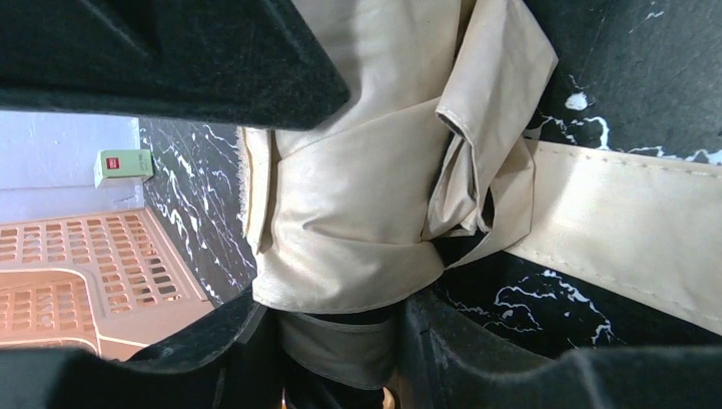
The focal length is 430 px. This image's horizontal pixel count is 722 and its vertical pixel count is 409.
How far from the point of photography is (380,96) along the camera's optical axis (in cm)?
9.2

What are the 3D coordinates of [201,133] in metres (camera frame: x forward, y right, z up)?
(0.329, -0.122, 0.054)

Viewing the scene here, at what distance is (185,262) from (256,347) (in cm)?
37.7

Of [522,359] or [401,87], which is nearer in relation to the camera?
[522,359]

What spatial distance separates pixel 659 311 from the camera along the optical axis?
0.292ft

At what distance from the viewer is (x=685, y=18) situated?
8.1 cm

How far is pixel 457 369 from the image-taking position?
6.3cm

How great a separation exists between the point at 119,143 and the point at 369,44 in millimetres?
594

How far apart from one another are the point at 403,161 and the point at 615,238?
1.92 inches

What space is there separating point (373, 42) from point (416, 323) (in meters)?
0.060

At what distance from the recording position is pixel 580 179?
0.326 feet

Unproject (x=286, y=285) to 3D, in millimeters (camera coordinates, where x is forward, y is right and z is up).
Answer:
(99, -17, -19)

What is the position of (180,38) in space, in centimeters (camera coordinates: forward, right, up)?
(6.9, -2.9, 2.6)

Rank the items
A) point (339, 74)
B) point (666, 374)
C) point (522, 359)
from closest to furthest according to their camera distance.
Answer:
point (666, 374)
point (522, 359)
point (339, 74)

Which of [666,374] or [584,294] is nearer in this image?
[666,374]

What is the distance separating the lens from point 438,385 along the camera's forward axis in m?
0.071

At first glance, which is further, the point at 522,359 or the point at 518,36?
the point at 518,36

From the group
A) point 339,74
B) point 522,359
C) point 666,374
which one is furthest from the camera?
point 339,74

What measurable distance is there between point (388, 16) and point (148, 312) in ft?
1.121

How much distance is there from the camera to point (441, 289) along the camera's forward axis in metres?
0.139

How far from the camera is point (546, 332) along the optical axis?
11.0 centimetres

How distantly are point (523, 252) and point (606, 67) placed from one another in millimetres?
47

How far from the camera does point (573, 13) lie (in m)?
0.097
